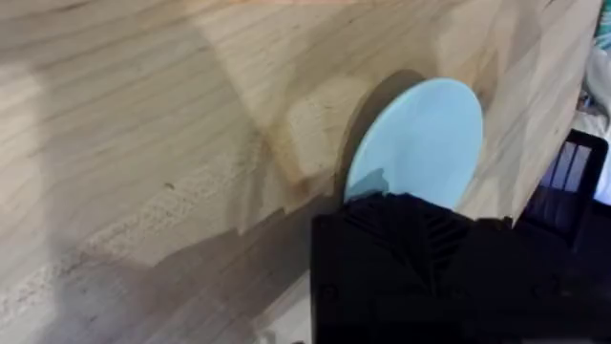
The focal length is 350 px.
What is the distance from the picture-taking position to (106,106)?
9.8 centimetres

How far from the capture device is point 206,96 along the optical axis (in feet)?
0.391

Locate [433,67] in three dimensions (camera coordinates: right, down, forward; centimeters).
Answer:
(8.7, -7.2, 23.1)

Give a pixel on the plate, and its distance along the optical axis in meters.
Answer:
(425, 135), 0.194 meters

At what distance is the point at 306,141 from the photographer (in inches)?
6.35

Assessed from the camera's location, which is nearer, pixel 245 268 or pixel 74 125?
pixel 74 125

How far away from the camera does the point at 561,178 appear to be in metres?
1.194

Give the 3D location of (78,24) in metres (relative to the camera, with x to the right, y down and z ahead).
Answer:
(-0.057, -0.039, 0.089)

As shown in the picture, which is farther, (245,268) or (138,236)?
(245,268)

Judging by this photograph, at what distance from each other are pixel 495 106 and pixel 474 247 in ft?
0.820

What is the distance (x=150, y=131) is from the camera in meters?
0.109

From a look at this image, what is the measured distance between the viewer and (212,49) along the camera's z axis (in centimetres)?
11.6

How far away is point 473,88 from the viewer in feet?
0.949

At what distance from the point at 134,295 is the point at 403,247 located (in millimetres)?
106

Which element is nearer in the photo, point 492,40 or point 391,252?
point 391,252

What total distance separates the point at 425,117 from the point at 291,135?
0.081 m

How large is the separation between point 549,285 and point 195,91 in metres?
0.143

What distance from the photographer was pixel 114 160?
10.3 cm
